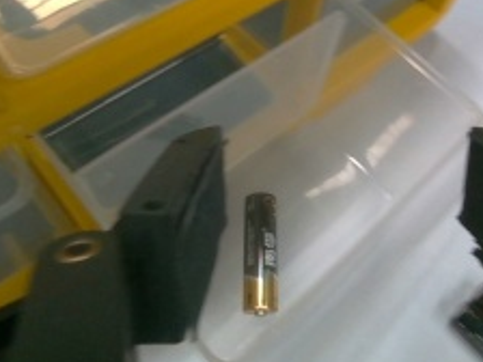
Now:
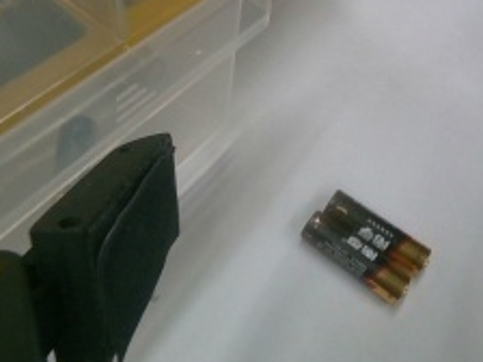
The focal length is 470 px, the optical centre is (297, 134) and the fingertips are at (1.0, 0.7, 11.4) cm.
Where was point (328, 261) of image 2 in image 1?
[475, 352]
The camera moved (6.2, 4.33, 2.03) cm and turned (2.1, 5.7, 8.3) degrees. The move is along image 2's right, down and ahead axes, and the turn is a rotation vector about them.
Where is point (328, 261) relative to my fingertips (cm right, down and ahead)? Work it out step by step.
In image 1: (475, 352)
Lens distortion: small
With the camera's turn undone = (475, 352) rotated by (-2.1, -5.7, -8.3) degrees = (456, 341)
Disparity in x = 456 - 328 = 128 px
Pixels from centre = 456 - 297 = 159 px
Depth = (focal length * move right - pixels from centre * move ahead) / disparity = (470 * 6.2 - 159 * 2.03) / 128 = (2914 - 322.77) / 128 = 2591.23 / 128 = 20.2 cm
Right of the camera = (x - centre x) * depth / focal length = (328 - 297) * 20.2 / 470 = 1.3 cm
Down from the camera = (y - centre y) * depth / focal length = (261 - 134) * 20.2 / 470 = 5.5 cm
Offset = (right, down, depth) - fingertips = (1.3, 5.5, 20.2) - (1.0, 0.7, 11.4) = (0.3, 4.8, 8.8) cm
If I closed now, would that point be between the fingertips? no
